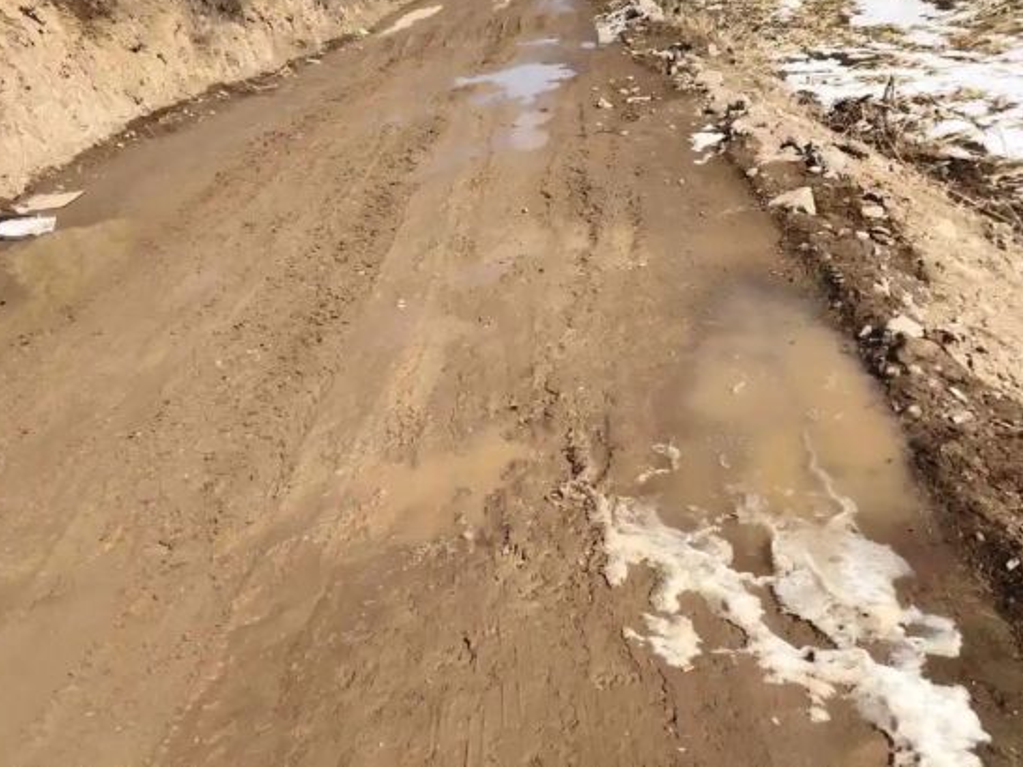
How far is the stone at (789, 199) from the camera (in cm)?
684.4
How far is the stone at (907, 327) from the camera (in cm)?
511.3
